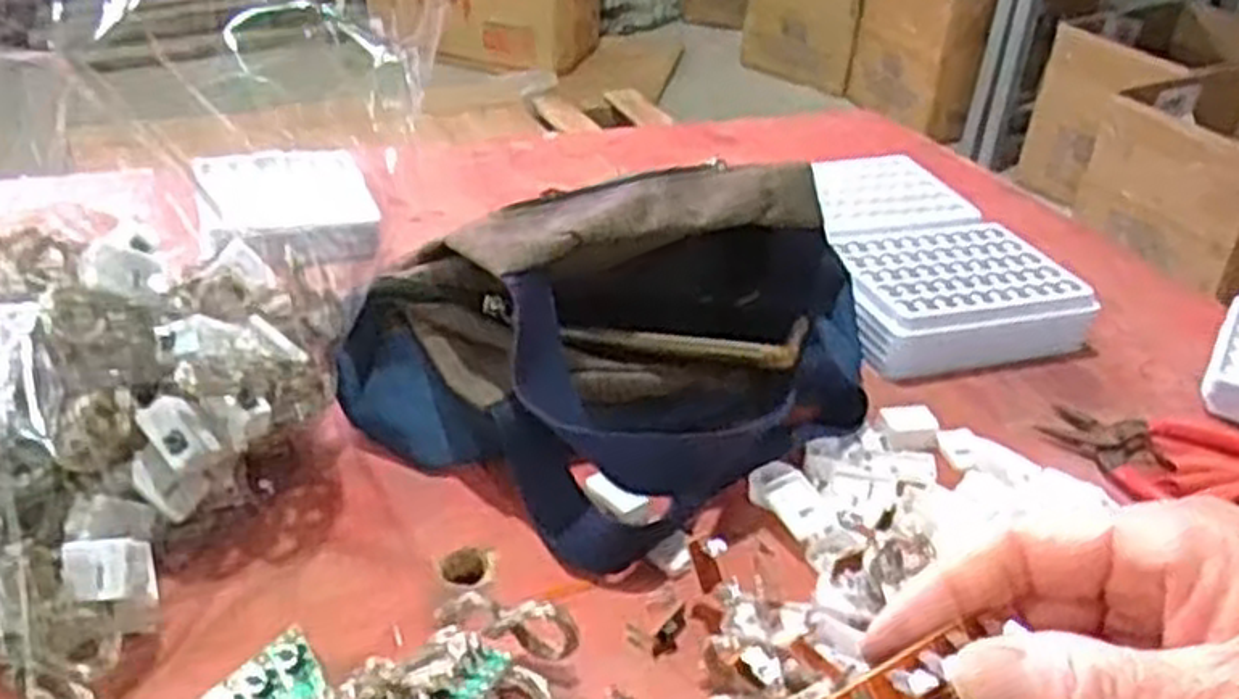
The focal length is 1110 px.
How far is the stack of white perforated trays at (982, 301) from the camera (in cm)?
59.5
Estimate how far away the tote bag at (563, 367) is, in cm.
49.4
